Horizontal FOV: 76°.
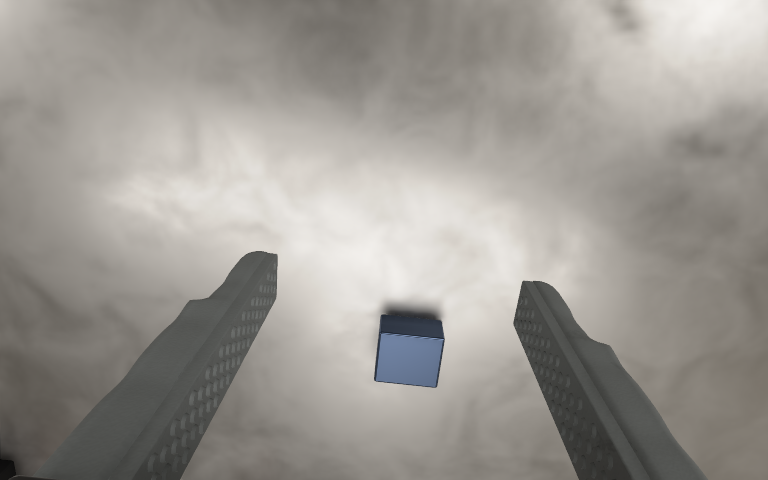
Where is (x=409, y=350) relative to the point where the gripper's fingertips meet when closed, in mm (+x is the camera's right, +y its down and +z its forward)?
(15, 67, 209)

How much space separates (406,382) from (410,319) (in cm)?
4.9

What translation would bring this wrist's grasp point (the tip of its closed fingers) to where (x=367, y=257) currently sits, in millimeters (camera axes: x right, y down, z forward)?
(-17, -3, 217)

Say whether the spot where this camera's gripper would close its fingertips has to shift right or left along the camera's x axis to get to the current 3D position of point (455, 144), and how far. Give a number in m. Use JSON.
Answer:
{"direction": "right", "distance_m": 0.046}

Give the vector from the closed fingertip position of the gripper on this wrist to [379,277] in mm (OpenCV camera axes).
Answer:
(-8, 13, 222)

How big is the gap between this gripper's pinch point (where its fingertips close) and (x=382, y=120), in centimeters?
20.8

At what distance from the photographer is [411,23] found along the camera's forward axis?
328 mm

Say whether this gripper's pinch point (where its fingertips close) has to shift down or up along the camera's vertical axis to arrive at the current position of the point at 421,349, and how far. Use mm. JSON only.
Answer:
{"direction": "down", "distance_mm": 66}

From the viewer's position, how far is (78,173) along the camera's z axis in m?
0.370

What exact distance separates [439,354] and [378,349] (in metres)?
0.046

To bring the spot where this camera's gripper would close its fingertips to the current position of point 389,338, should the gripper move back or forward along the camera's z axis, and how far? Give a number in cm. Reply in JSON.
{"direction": "forward", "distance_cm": 20.6}

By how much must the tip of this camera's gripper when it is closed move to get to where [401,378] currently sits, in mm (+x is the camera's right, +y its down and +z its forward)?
(9, 91, 217)

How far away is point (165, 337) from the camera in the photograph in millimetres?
110

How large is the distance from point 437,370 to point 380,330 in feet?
0.179

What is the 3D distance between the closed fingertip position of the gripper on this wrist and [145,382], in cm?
8.8

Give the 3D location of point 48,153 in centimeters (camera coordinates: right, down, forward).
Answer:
(-24.7, -6.4, 36.5)

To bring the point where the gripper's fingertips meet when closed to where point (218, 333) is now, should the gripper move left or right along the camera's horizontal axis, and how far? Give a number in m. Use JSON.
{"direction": "left", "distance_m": 0.043}

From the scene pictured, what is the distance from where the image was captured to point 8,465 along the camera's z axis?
0.457 meters

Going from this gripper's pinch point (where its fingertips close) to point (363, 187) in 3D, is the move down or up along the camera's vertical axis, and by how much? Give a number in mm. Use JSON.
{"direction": "up", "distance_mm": 55}

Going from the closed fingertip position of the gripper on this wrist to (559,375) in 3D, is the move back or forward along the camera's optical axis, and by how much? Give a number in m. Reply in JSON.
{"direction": "back", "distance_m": 0.046}
